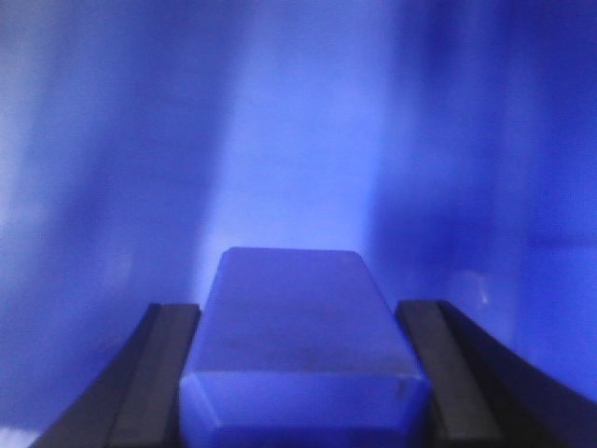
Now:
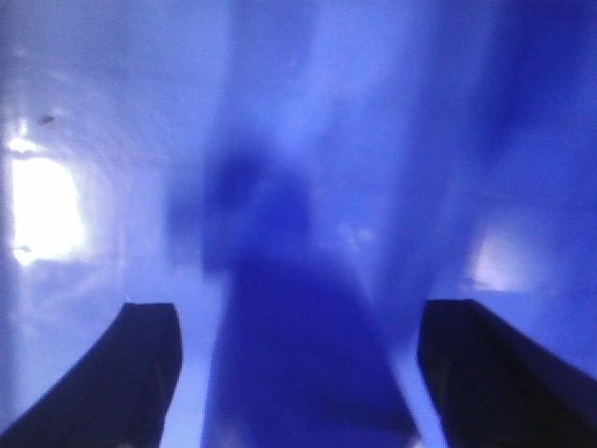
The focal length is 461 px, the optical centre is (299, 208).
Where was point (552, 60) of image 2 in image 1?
[432, 80]
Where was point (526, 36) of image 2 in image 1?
[419, 71]
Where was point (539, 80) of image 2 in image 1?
[428, 88]
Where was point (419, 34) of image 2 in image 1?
[371, 70]
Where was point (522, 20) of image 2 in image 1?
[416, 64]
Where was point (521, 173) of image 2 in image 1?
[427, 129]
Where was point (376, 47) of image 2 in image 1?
[353, 74]
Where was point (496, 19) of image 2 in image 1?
[404, 64]
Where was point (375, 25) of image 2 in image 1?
[352, 66]
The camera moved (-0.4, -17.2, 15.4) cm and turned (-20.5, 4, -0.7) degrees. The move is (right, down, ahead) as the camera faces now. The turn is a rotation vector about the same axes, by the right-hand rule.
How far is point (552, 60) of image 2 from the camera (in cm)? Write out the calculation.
Match in image 1: (432, 80)
Lens distortion: small
With the camera's turn undone = (432, 80) rotated by (20.5, -4, 0.7) degrees = (422, -120)
Disparity in y = -120 - 60 = -180 px
Pixels from centre = -120 - 208 = -328 px
Depth = (focal length * move down - pixels from centre * move ahead) / disparity = (461 * (-17.2) - (-328) * 15.4) / (-180) = (-7929.2 - (-5051.2)) / (-180) = -2878 / (-180) = 16.0 cm
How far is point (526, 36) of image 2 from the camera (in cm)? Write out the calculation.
Match in image 1: (419, 71)
Lens distortion: small
With the camera's turn undone = (419, 71) rotated by (20.5, -4, 0.7) degrees = (408, -134)
Disparity in y = -134 - 36 = -170 px
Pixels from centre = -134 - 208 = -342 px
Depth = (focal length * move down - pixels from centre * move ahead) / disparity = (461 * (-17.2) - (-342) * 15.4) / (-170) = (-7929.2 - (-5266.8)) / (-170) = -2662.4 / (-170) = 15.7 cm
